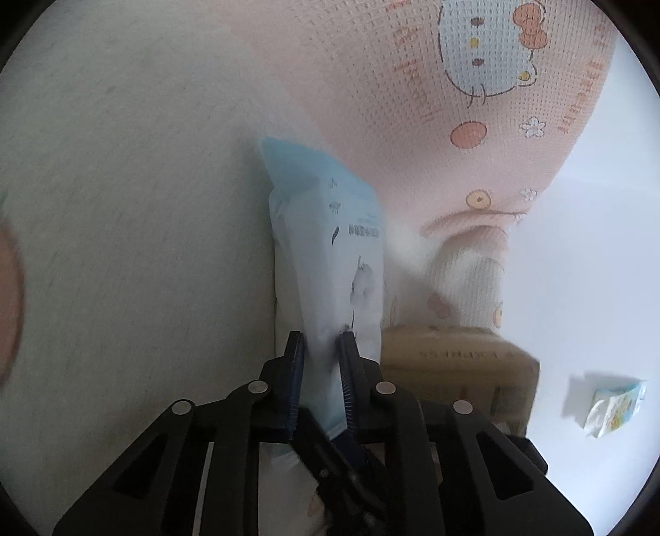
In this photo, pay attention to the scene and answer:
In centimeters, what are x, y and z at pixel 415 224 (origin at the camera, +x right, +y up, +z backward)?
(17.7, 10.0, -47.9)

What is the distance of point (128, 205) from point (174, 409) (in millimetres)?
68

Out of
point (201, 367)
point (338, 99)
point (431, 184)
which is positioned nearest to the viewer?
point (201, 367)

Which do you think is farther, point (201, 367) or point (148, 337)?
point (201, 367)

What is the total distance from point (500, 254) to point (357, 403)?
53.2cm

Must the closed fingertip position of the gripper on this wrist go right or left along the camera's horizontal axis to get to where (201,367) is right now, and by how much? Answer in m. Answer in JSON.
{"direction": "left", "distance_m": 0.054}

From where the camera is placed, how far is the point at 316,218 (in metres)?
0.12

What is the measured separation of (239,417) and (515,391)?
0.21 metres

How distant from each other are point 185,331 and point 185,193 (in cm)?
5.4

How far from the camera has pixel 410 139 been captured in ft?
0.86

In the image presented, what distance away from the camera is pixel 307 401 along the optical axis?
4.88 inches

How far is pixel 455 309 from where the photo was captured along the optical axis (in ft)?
1.58

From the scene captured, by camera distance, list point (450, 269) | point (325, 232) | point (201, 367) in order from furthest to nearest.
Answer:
point (450, 269), point (325, 232), point (201, 367)

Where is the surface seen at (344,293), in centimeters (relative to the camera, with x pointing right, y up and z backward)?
(1.0, -1.0, -13.6)

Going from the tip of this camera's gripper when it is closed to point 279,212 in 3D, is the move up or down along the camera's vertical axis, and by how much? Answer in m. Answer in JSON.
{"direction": "up", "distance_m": 0.067}

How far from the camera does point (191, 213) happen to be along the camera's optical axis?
0.09 metres

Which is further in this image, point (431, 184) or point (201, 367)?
point (431, 184)

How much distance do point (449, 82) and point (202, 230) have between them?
274mm

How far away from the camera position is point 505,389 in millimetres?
157

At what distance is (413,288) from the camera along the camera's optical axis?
20.25 inches

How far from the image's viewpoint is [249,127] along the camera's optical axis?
11.0 cm

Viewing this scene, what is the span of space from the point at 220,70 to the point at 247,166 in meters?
0.06

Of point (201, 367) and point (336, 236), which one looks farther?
point (336, 236)

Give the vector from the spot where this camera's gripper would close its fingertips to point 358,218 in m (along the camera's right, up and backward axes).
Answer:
(0.019, 0.068, -0.018)

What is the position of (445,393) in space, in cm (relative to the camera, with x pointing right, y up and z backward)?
(10.2, -10.3, -18.4)

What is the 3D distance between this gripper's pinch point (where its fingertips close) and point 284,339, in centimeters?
2.4

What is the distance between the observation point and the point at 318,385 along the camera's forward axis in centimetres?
12.4
